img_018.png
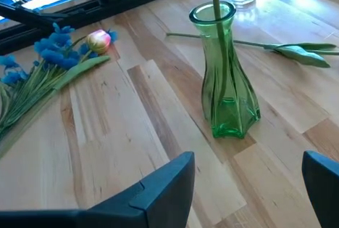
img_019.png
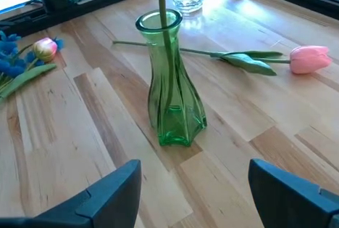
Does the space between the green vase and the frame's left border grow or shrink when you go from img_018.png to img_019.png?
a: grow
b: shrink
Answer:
b: shrink
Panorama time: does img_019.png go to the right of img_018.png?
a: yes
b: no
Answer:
a: yes
